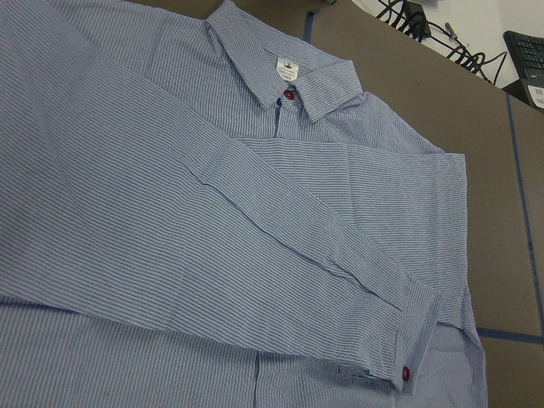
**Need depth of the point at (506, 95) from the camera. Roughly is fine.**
66cm

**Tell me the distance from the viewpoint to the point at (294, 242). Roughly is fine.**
37cm

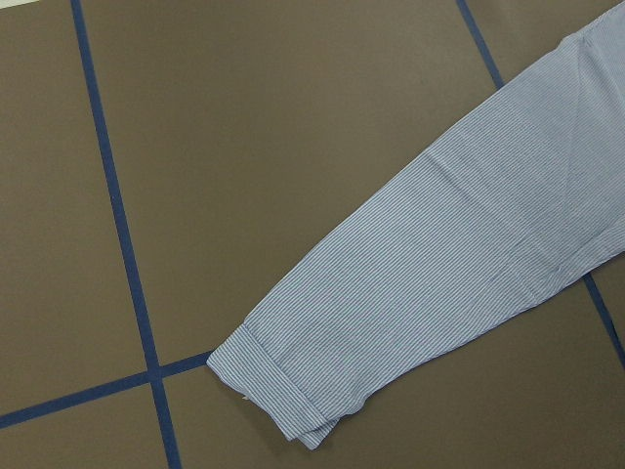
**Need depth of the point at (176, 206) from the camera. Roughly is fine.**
42cm

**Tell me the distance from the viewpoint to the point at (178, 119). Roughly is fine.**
44cm

